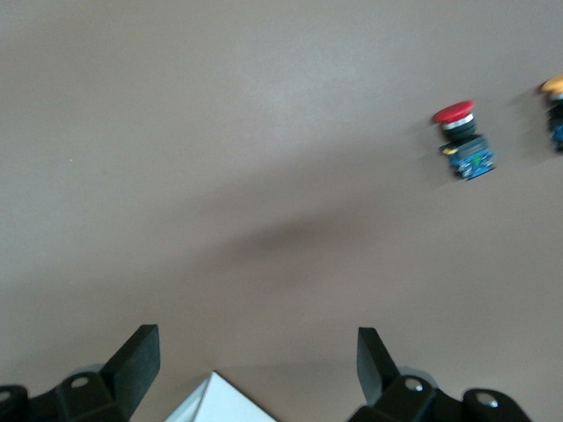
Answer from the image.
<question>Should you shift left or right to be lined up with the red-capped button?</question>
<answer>It's right for the red-capped button.</answer>
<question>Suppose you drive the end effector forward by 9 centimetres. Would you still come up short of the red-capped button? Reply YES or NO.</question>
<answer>YES.</answer>
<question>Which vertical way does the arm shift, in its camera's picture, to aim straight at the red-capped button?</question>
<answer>Up from the camera's view.</answer>
